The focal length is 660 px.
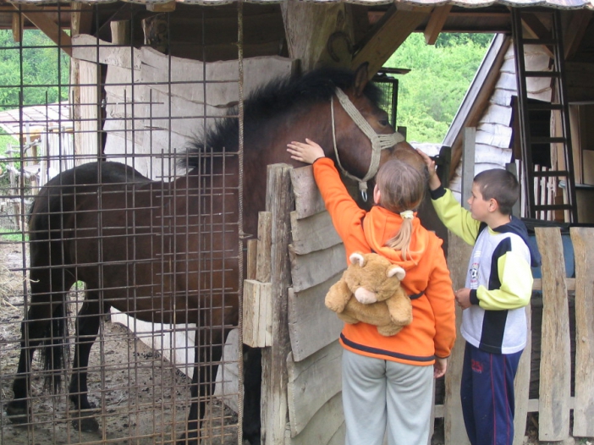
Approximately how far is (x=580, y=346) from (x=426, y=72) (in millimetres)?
20245

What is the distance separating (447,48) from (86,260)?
22.4 m

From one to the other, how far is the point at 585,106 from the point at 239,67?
6.49 m

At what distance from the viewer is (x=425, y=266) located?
290 cm

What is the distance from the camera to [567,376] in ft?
14.5

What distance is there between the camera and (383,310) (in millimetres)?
2869

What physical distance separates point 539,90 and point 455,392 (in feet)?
21.5

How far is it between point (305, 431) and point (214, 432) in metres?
1.49

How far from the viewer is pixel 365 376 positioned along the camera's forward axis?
302 cm

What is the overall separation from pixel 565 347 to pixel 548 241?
0.73m

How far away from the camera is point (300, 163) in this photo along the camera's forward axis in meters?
3.85

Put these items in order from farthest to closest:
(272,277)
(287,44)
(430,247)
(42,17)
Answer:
(42,17) → (287,44) → (272,277) → (430,247)

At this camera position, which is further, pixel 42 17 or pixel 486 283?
pixel 42 17

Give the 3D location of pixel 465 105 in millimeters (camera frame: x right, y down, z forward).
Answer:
(2839, -1972, 11128)

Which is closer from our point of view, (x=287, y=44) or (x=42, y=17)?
(x=287, y=44)

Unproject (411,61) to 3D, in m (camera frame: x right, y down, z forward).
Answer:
(4.09, -5.75, 23.56)

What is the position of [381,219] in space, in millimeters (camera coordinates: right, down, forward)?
(371, -13, 2915)

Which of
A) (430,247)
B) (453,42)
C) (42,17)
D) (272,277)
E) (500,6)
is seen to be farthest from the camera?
(453,42)

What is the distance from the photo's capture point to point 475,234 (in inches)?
148

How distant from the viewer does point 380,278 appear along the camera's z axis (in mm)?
2762

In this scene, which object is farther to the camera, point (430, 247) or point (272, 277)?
point (272, 277)

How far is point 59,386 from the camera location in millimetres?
4548

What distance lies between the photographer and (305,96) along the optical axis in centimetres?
387
